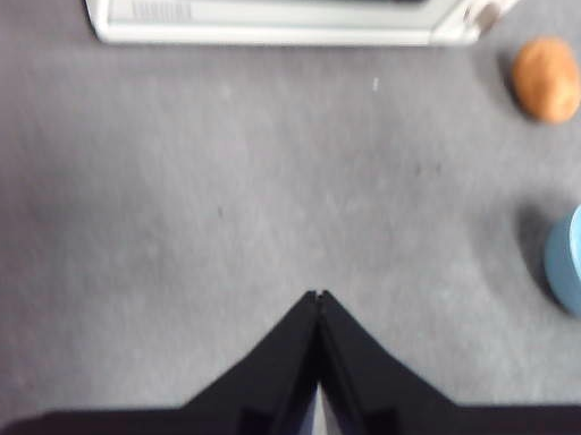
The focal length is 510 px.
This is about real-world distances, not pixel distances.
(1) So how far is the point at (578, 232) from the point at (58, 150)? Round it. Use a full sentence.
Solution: Going straight from the point at (578, 232) to the point at (58, 150) covers 45 cm.
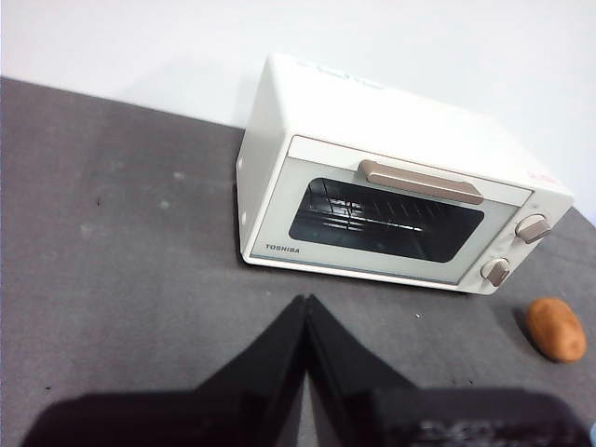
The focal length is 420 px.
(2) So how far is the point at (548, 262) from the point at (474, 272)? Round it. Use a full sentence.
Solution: Going straight from the point at (548, 262) to the point at (474, 272) covers 32 cm.
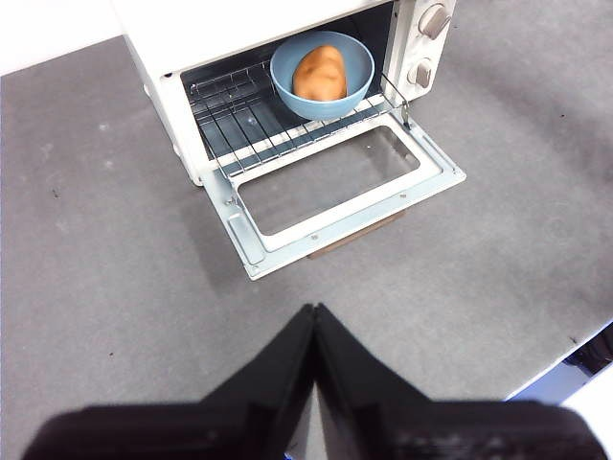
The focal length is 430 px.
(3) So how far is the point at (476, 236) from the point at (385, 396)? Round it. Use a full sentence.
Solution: Going straight from the point at (476, 236) to the point at (385, 396) covers 50 cm.
